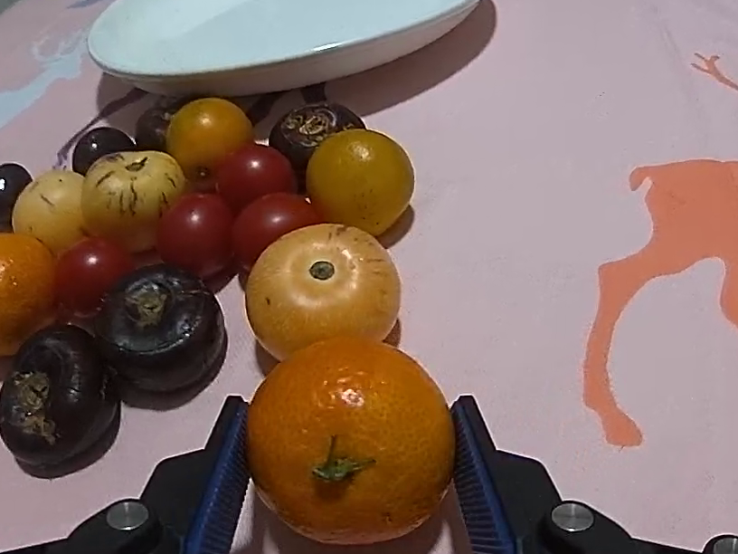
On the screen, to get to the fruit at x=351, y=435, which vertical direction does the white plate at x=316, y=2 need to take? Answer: Down.
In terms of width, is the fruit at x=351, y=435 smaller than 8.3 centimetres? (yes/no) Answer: Yes.
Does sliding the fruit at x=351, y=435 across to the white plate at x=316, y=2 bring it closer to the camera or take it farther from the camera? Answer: Farther.
